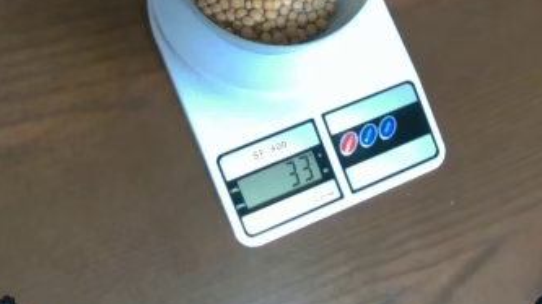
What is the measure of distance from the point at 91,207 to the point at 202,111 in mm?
93

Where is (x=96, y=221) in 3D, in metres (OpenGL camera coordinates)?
(-0.109, -0.044, -0.336)

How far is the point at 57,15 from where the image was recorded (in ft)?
1.161

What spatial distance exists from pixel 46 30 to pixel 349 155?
0.215 m

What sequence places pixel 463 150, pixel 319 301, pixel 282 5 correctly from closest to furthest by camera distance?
pixel 282 5, pixel 319 301, pixel 463 150

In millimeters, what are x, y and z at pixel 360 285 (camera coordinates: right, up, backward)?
(60, -89, -350)

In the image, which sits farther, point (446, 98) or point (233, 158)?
point (446, 98)

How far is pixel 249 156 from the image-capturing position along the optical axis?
1.092 feet

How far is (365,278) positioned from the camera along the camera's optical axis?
13.83 inches

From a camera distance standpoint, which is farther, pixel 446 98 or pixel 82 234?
pixel 446 98

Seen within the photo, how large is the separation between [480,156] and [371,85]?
99 millimetres

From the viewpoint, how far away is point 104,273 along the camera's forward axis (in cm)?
33.2

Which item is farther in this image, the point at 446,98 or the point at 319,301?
the point at 446,98

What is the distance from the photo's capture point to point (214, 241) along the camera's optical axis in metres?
0.343

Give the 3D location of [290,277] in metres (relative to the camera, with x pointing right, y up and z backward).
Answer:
(0.013, -0.082, -0.346)

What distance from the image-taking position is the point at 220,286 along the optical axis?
0.339 m

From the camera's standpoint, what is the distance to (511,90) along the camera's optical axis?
15.17 inches

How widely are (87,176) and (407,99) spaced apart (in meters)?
0.215

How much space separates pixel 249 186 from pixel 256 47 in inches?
3.64

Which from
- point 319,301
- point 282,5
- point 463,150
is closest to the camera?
point 282,5

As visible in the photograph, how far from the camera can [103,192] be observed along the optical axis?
0.340 meters

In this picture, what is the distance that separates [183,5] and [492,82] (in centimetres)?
23.3

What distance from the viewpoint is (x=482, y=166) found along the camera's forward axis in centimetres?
37.3
